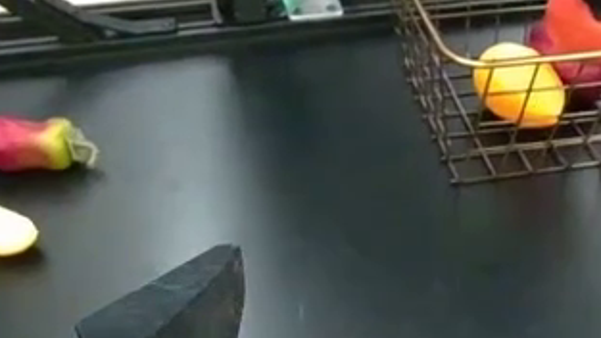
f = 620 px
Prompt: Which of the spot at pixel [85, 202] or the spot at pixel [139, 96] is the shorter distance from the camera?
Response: spot at pixel [85, 202]

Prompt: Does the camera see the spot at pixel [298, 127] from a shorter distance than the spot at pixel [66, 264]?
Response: no

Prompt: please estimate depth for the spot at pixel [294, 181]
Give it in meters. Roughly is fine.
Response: 0.45

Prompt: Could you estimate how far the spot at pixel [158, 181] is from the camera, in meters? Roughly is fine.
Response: 0.46

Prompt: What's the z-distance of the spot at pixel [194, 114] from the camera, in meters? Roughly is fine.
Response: 0.51

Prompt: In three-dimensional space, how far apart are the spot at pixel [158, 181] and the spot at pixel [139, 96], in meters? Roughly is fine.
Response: 0.11

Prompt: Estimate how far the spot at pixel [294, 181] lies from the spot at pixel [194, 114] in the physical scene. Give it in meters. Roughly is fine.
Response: 0.11

